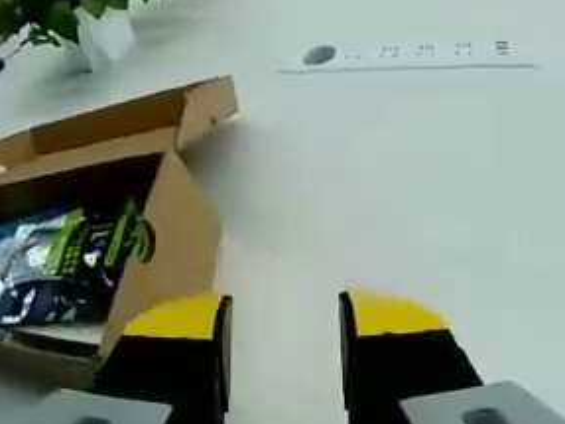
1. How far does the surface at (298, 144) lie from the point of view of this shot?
Roughly 376 millimetres.
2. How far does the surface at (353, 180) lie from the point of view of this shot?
Roughly 327 millimetres.
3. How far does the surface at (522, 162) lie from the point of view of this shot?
Roughly 277 millimetres.
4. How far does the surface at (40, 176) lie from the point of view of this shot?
Roughly 316 millimetres.
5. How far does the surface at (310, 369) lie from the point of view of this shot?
Roughly 242 millimetres.
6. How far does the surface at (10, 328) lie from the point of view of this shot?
Roughly 242 millimetres.
